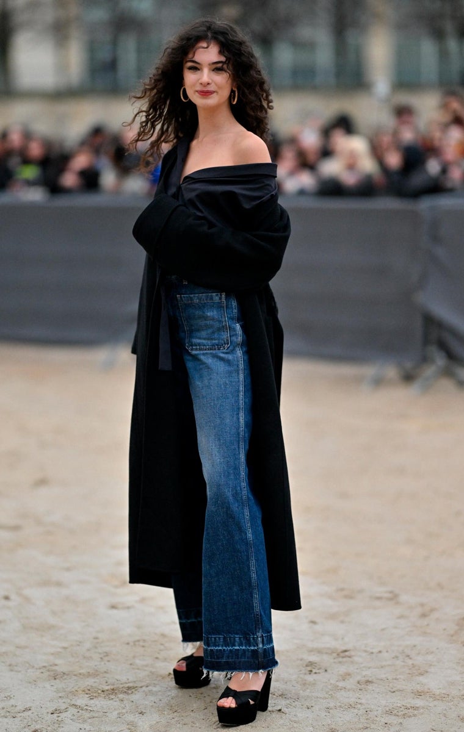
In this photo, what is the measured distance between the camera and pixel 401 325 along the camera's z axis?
9359mm

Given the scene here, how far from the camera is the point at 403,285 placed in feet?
30.5

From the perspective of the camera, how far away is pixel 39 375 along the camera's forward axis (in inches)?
407

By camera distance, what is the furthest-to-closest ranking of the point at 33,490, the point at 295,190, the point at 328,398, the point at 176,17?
1. the point at 176,17
2. the point at 295,190
3. the point at 328,398
4. the point at 33,490

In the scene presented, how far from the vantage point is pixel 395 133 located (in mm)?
15695

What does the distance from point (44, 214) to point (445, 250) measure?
3.80 m

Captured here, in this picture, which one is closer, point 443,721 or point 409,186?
point 443,721

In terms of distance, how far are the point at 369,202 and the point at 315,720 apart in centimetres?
638

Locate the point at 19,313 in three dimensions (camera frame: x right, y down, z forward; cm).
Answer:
(-197, -48, 1132)

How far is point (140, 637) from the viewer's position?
4.50m

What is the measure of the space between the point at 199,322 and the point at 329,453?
3902 millimetres

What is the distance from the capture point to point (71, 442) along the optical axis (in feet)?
25.6

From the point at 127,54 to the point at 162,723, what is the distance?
4363 cm

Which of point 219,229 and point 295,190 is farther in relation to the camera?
point 295,190

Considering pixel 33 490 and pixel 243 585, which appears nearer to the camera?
pixel 243 585

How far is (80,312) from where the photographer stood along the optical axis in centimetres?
1096

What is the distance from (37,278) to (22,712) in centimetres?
768

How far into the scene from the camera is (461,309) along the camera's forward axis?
30.2 ft

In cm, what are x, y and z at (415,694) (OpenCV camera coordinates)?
(58, 105, 390)

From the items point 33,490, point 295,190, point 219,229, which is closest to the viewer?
point 219,229

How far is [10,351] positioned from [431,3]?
3321 cm

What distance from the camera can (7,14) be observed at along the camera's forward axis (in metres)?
43.2

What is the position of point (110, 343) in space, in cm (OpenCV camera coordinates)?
(-106, -19, 1070)
